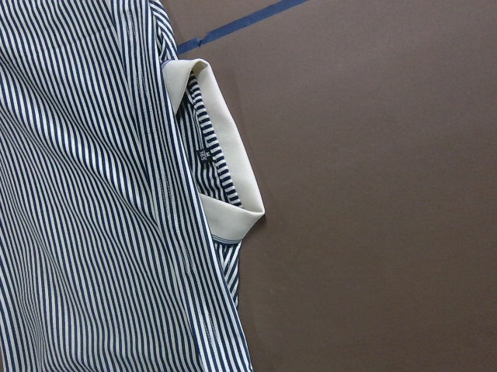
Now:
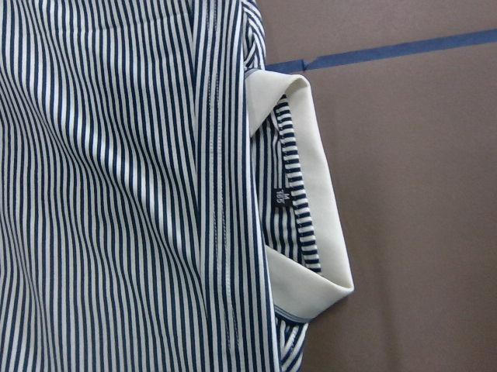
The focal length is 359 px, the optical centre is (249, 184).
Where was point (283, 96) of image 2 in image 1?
[192, 77]
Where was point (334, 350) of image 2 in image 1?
[262, 260]
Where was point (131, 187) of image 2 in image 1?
[98, 170]
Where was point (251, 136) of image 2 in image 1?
[175, 114]
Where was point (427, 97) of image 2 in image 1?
[302, 53]
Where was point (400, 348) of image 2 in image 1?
[308, 250]
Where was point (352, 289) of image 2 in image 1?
[263, 212]
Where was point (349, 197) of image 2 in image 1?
[255, 145]
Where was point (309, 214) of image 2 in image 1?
[225, 164]
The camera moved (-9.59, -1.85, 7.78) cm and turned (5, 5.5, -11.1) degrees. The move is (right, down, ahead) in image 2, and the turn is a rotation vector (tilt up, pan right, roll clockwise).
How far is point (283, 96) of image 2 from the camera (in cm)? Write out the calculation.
Match in image 1: (192, 77)
Lens distortion: small
With the camera's turn undone = (192, 77) rotated by (-5, -5.5, 11.1) degrees = (177, 97)
Parallax in x = 177 - 283 = -106 px
Pixels from centre = 177 - 249 = -72 px
Depth = (focal length × move right - pixels from centre × move ahead) / parallax = (359 × (-9.59) - (-72) × 7.78) / (-106) = (-3442.81 - (-560.16)) / (-106) = -2882.65 / (-106) = 27.2 cm
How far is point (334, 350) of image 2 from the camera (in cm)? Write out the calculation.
Match in image 1: (262, 260)
Lens distortion: small
With the camera's turn undone = (262, 260) rotated by (-5, -5.5, 11.1) degrees = (209, 291)
Parallax in x = 209 - 334 = -125 px
Pixels from centre = 209 - 249 = -40 px
Depth = (focal length × move right - pixels from centre × move ahead) / parallax = (359 × (-9.59) - (-40) × 7.78) / (-125) = (-3442.81 - (-311.2)) / (-125) = -3131.61 / (-125) = 25.1 cm
